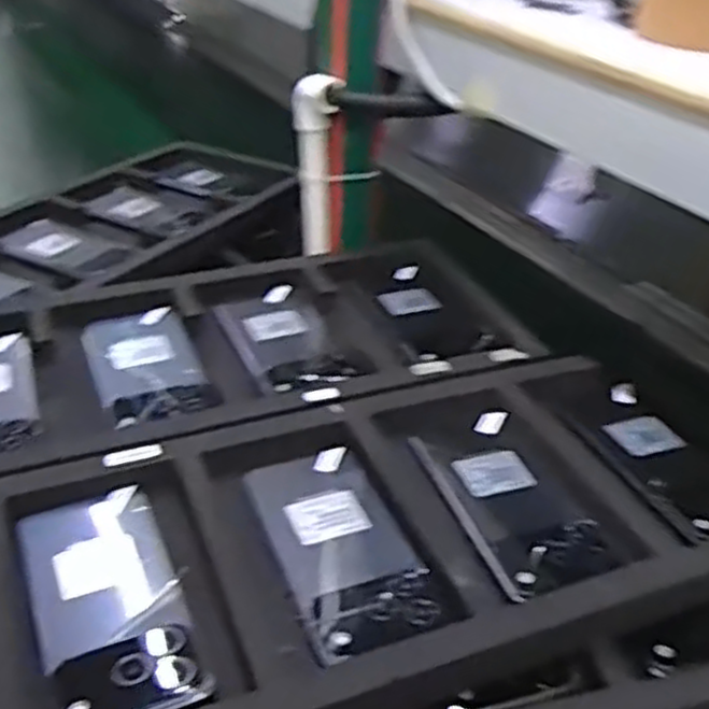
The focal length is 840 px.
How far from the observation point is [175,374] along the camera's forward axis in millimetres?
618

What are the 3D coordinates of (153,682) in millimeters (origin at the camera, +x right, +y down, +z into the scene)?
(-97, 158, 397)

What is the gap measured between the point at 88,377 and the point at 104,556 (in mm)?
175

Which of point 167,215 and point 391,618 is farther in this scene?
point 167,215

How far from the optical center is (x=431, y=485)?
51.9 cm

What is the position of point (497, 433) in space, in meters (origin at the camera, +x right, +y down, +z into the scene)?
(0.097, 0.054, 0.565)

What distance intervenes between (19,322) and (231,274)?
0.176 m

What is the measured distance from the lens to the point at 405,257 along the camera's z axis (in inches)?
30.84

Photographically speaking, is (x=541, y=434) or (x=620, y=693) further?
(x=541, y=434)

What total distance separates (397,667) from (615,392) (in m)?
0.301

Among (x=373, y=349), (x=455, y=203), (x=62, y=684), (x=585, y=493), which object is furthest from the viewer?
(x=455, y=203)

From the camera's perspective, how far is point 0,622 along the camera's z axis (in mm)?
427

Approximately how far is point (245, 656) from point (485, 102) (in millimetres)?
421

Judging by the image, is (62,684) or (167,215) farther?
(167,215)

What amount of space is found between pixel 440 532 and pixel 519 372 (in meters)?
0.168

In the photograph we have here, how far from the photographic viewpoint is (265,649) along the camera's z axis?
1.380 feet

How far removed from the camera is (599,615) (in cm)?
43.2

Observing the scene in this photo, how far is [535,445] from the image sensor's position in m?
0.555

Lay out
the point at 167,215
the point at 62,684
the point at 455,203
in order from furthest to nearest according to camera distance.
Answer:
the point at 455,203 > the point at 167,215 > the point at 62,684

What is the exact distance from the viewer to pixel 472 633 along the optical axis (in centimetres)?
41.6

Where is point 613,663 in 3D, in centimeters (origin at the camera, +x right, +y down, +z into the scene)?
(14.0, 16.7, 44.2)

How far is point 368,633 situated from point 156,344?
1.053 ft

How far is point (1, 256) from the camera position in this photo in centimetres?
87.5
